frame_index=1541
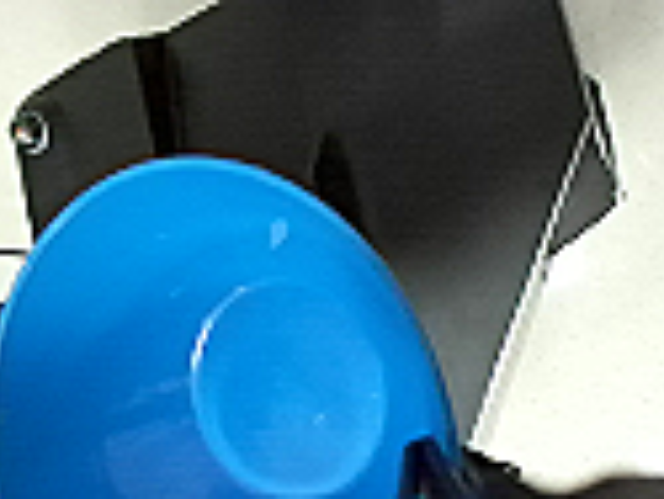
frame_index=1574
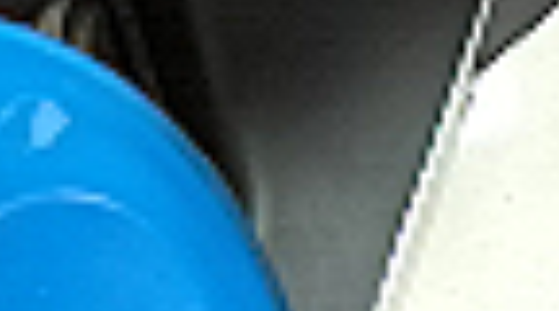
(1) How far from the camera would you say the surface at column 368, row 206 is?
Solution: 40 centimetres
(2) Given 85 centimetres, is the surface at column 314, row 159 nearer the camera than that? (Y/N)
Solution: Y
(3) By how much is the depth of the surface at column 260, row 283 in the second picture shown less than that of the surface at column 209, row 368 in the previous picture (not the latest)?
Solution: 5 centimetres
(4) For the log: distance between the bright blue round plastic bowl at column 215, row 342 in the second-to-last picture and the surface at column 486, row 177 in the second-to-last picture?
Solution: 28 centimetres
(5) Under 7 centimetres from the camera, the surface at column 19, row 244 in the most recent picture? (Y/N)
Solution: N
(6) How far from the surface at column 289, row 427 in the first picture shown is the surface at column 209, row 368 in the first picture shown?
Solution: 4 centimetres
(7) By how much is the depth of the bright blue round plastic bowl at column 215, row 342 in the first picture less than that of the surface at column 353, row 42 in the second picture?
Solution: 21 centimetres
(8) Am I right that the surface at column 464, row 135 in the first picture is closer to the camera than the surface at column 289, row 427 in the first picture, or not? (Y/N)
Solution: N
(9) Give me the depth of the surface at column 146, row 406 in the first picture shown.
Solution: 18 centimetres
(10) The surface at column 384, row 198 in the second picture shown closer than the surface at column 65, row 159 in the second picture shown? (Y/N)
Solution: N
